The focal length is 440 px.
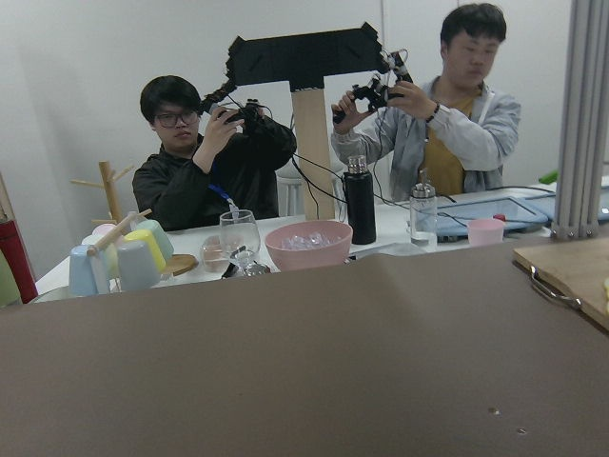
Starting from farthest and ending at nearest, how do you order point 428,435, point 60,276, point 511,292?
1. point 60,276
2. point 511,292
3. point 428,435

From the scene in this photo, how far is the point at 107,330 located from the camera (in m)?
0.66

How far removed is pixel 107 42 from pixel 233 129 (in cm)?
149.2

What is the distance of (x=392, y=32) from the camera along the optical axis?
2463mm

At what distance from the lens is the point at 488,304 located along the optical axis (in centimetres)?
60.0

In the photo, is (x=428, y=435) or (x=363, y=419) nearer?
(x=428, y=435)

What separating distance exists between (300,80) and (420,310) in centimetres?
86.1

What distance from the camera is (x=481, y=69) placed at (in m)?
1.42

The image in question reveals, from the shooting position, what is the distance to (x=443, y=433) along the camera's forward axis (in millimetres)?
401

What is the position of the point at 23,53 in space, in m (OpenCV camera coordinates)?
(-1.486, -0.935, 2.320)

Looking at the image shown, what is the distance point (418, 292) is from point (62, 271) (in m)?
1.00

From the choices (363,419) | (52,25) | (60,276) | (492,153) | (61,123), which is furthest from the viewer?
(61,123)

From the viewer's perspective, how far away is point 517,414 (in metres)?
0.41

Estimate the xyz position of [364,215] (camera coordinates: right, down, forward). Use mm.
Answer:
(150, -39, 1111)

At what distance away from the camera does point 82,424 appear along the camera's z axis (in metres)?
0.47

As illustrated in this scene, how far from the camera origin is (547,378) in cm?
45.1

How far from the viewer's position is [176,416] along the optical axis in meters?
0.46

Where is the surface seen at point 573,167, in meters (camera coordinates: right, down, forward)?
(0.441, -0.105, 0.725)

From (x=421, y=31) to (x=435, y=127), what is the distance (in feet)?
4.63

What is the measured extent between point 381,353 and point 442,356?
0.226 ft

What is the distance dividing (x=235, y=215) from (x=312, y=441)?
51.5cm

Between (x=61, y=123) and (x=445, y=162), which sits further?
(x=61, y=123)

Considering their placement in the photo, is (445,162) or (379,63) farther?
(445,162)
